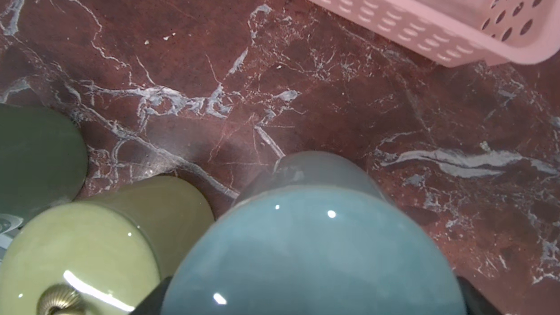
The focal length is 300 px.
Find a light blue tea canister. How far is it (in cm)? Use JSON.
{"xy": [315, 298], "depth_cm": 6.8}
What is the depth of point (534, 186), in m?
0.224
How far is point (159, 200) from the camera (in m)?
0.184
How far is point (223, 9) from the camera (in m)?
0.230
